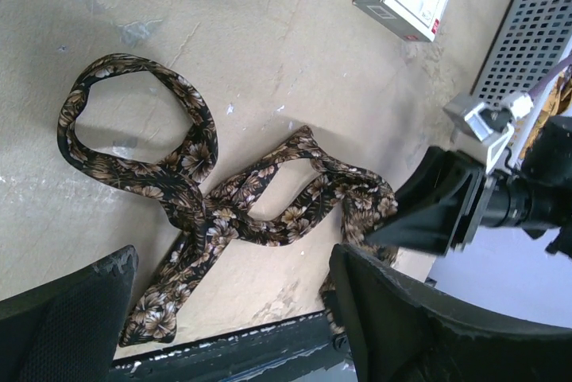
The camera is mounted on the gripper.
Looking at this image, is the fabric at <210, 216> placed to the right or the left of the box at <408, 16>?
left
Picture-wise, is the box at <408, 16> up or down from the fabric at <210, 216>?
up
